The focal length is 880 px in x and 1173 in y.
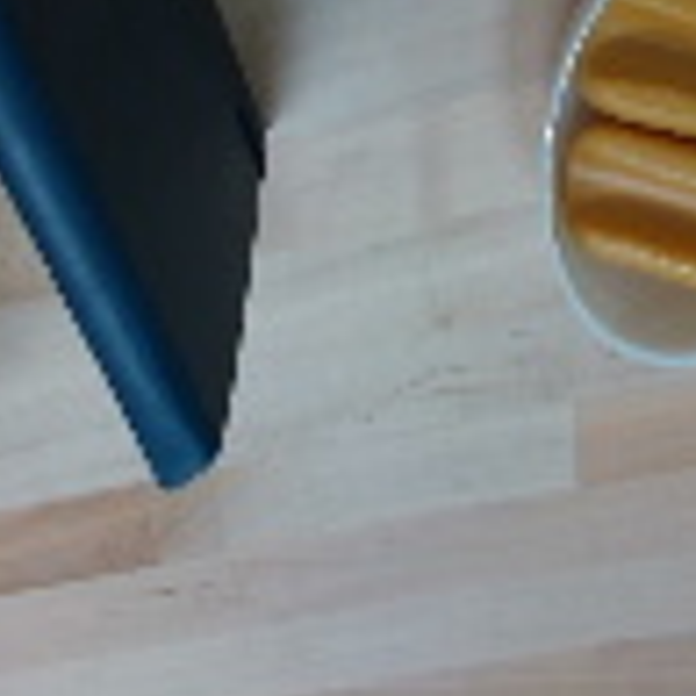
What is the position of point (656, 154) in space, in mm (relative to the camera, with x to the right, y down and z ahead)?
(102, -48, 287)

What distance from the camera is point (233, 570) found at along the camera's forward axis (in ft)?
1.268

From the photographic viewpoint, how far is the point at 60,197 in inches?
6.97

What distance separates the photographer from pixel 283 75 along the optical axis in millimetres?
312

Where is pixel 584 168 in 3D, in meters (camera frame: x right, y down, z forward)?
(0.080, -0.046, 0.296)

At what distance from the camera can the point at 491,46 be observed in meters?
0.306

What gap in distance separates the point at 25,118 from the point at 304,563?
240mm

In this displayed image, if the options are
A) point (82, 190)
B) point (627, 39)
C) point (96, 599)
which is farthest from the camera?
point (96, 599)

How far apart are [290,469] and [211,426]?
0.170 m

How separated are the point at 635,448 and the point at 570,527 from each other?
1.50 inches

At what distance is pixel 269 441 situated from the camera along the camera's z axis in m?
0.364

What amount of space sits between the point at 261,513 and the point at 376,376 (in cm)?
6.8

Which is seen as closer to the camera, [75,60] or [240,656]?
[75,60]

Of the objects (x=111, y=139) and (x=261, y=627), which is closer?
(x=111, y=139)

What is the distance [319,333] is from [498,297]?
7.1cm

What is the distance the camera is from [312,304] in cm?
34.3

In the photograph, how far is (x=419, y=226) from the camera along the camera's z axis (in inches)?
13.00

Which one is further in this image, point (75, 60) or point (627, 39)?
point (627, 39)

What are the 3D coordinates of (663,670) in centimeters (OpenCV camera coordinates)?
(14.2, 10.9, 40.0)

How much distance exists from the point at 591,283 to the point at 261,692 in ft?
0.696

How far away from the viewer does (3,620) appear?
1.299 ft

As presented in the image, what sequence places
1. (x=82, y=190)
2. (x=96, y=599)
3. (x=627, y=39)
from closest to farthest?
(x=82, y=190), (x=627, y=39), (x=96, y=599)

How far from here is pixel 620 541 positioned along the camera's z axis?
37.5 centimetres
